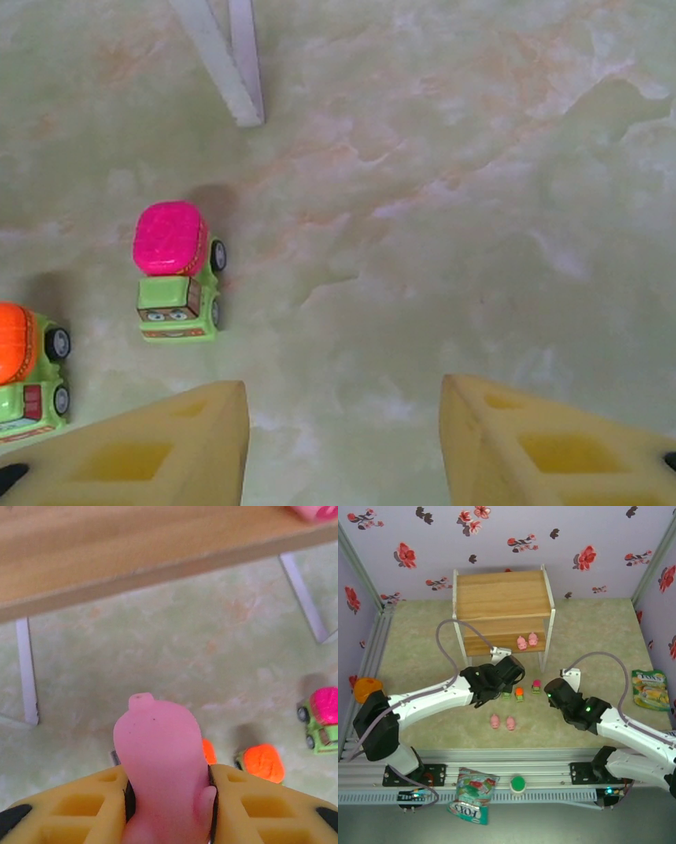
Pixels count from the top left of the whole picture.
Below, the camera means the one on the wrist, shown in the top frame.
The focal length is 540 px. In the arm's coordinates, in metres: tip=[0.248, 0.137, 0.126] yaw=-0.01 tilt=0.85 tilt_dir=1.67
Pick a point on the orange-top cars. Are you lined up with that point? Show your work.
Orange-top cars: pixel (12, 365)
Spot straight below the gripper: (382, 416)
Gap right in the picture ≈ -0.128 m
Gap up in the picture ≈ 0.018 m
Picture right, in the arm's axes = (cos(yaw), sin(yaw)) = (cos(-0.01), sin(-0.01)) = (1.000, -0.010)
Picture up, in the arm's axes = (-sin(yaw), cos(yaw)) = (0.010, 1.000)
Move = gap right · picture right + gap up · picture up = -0.128 · (1.000, -0.010) + 0.018 · (0.010, 1.000) = (-0.128, 0.019) m
New position = tip + move = (0.248, 0.137) + (-0.128, 0.019) = (0.120, 0.156) m
Distance to move = √((-0.128)² + 0.019²) = 0.129 m
Lined up (within 0.02 m)? 0.129 ≥ 0.02, so no
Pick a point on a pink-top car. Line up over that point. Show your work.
Pink-top car: pixel (176, 270)
Spot straight below the gripper: (382, 416)
Gap right in the picture ≈ -0.072 m
Gap up in the picture ≈ 0.051 m
Picture right, in the arm's axes = (cos(yaw), sin(yaw)) = (cos(-0.01), sin(-0.01)) = (1.000, -0.010)
Picture up, in the arm's axes = (-sin(yaw), cos(yaw)) = (0.010, 1.000)
Move = gap right · picture right + gap up · picture up = -0.072 · (1.000, -0.010) + 0.051 · (0.010, 1.000) = (-0.071, 0.052) m
New position = tip + move = (0.248, 0.137) + (-0.071, 0.052) = (0.177, 0.189) m
Distance to move = √((-0.071)² + 0.052²) = 0.088 m
Lined up already (within 0.02 m)? 0.088 ≥ 0.02, so no
